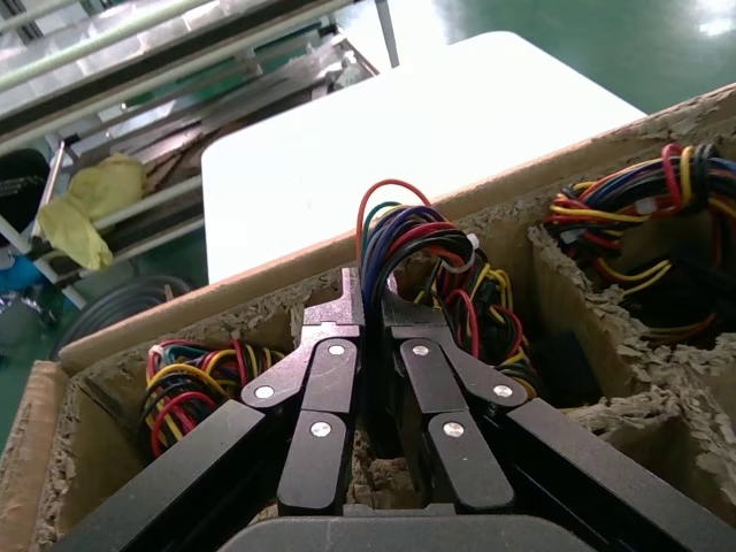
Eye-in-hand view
Q1. Please tell me whether the surface at (646, 401) or the white tabletop near (395, 151) is farther from the camera.
A1. The white tabletop near (395, 151).

Q2. Say whether the surface at (711, 268) is located less than 50 centimetres from the camera that shot this. True or false?
A2. True.

Q3. Which of the surface at (660, 368) and the surface at (646, 44) is at the greater distance from the camera?
A3. The surface at (646, 44).

Q4. distance from the surface at (646, 401) to the white tabletop near (395, 151) in cm? Spell it out.
A4. Sixty-three centimetres.

Q5. Which lies at a shorter distance from the camera: the surface at (154, 124) or the surface at (94, 459)?
A5. The surface at (94, 459).

Q6. how far is the surface at (94, 459) from the surface at (646, 44) in real life
(Unit: cm) Spell it out.
A6. Two hundred forty-seven centimetres.

